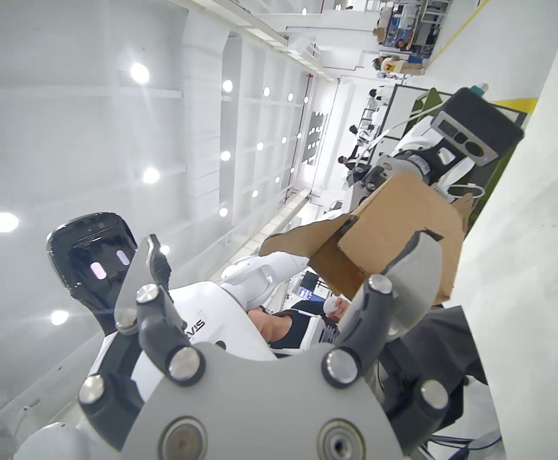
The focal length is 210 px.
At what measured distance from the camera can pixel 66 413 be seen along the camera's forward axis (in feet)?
9.947

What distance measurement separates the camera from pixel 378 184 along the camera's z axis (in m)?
0.231

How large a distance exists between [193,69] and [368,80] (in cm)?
448.9

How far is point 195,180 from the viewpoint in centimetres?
466.3

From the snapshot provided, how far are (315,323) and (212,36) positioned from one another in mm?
5162

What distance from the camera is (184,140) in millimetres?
4221

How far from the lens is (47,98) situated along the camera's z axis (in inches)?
96.77

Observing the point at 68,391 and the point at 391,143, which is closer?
the point at 391,143

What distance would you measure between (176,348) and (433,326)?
69.1 centimetres

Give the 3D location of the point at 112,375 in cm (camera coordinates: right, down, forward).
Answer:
(-5.0, 4.9, 6.3)

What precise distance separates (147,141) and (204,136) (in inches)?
47.12

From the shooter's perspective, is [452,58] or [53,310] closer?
[452,58]

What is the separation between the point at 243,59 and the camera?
454.4cm

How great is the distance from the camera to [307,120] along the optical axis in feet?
22.479

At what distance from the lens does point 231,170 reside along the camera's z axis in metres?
5.270

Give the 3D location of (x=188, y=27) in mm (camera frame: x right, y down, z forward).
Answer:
(-1396, -3467, 3478)

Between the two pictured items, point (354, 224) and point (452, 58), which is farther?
point (452, 58)
